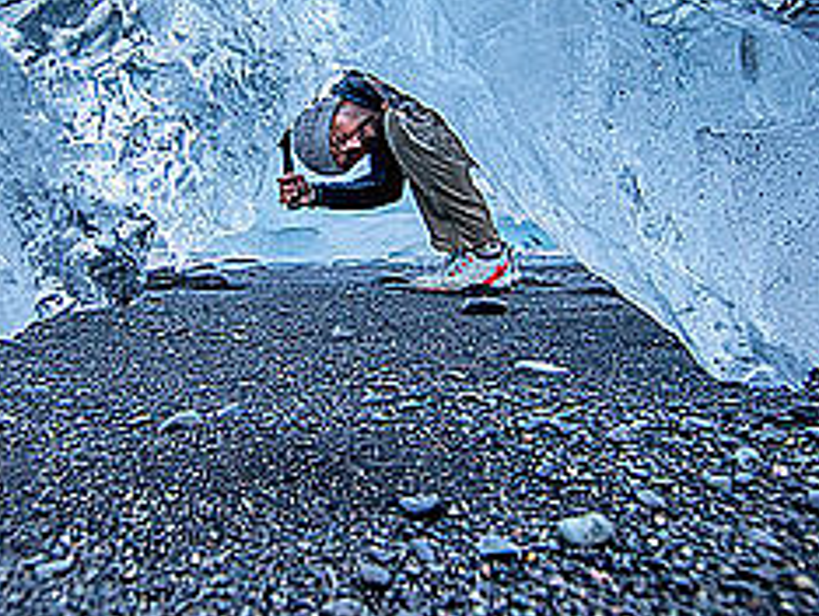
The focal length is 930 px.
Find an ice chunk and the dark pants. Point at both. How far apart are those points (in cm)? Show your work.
Ice chunk: at (635, 145), depth: about 248.1 cm
Dark pants: at (439, 176), depth: about 383.6 cm
Offset in the image plane: about 39.0 cm
Depth offset = 383.6 - 248.1 = 135.5 cm
Total distance = sqrt(offset in the image plane^2 + depth offset^2) = sqrt(39.0^2 + 135.5^2) = 141.0 cm
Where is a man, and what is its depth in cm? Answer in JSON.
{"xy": [393, 169], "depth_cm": 392.8}
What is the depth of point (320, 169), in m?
3.77
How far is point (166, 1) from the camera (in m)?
3.20
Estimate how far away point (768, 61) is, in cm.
244.0
